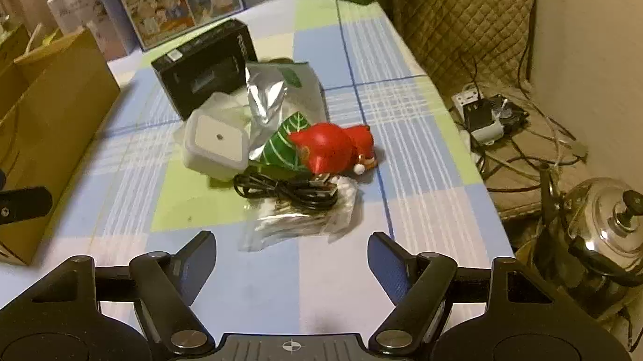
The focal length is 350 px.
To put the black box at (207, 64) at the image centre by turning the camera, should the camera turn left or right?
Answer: left
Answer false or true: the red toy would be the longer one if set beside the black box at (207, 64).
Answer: false
